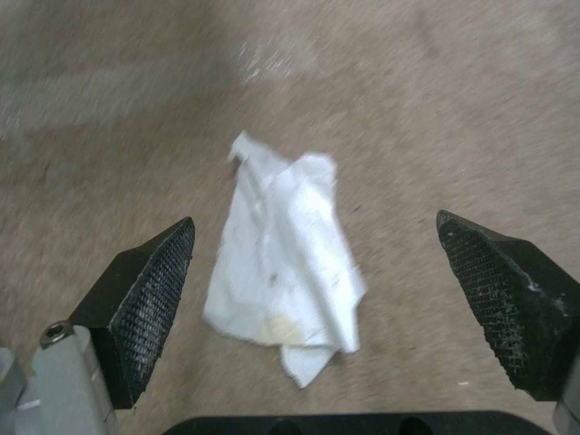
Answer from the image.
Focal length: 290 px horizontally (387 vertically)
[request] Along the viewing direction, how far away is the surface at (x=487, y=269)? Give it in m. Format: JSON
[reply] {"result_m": 0.096}
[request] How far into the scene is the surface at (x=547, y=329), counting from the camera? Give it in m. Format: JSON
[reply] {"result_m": 0.075}
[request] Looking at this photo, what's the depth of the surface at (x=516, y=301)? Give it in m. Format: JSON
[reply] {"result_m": 0.084}
